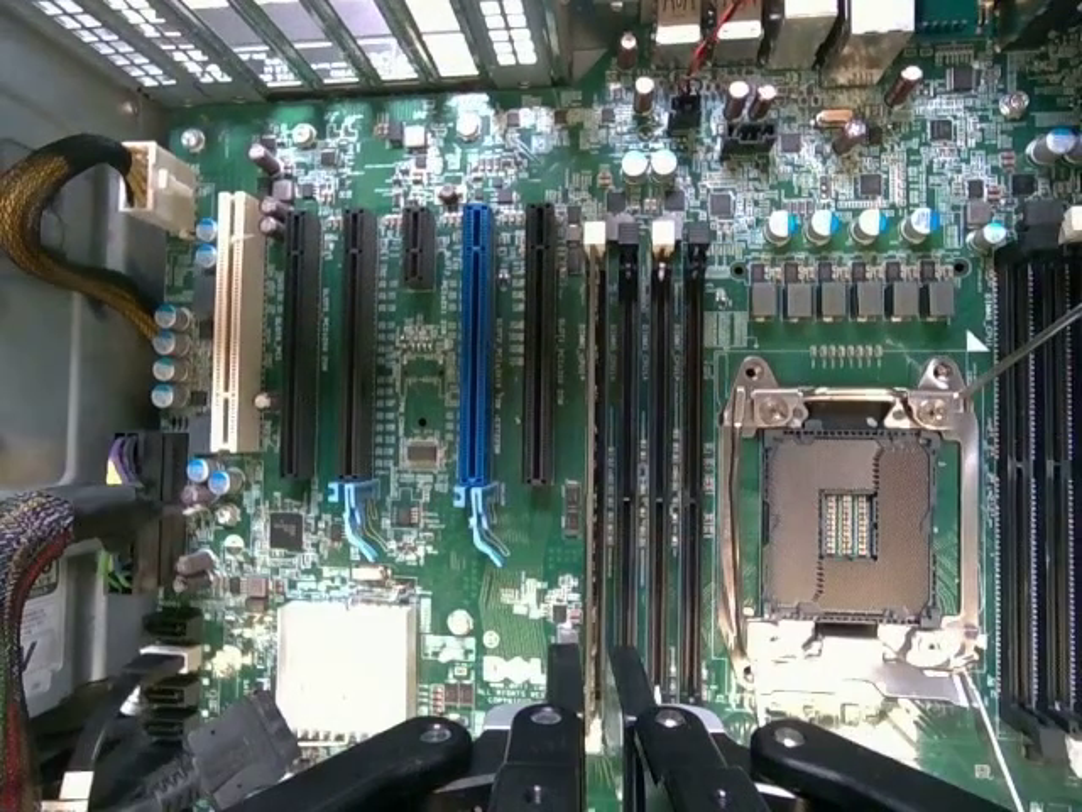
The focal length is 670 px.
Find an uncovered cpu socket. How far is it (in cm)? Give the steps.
Pixel: (866, 466)
Edges: (851, 388), (851, 682)
Apparent size = 682 - 388 = 294 px
Real size ≈ 8.8 cm
Distance from the camera = focal length × real size / apparent size = 670 × 8.8 / 294 = 20.1 cm
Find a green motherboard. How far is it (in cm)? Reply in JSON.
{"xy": [509, 567], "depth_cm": 21.8}
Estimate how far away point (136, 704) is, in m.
0.227
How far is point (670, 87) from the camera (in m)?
0.216
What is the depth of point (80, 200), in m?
0.208
